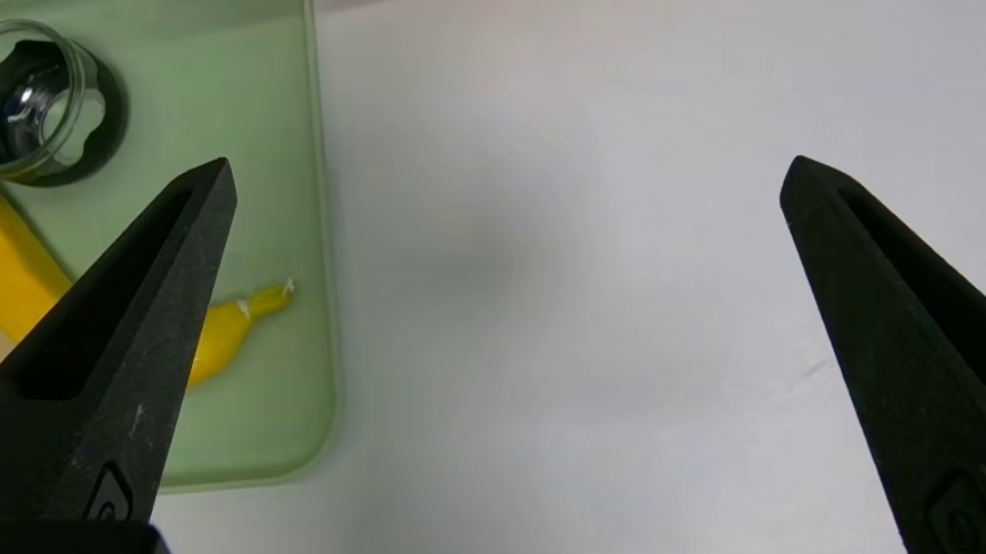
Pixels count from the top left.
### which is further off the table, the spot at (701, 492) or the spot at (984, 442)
The spot at (984, 442).

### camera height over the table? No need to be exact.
33 cm.

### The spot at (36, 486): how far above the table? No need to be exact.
27 cm.

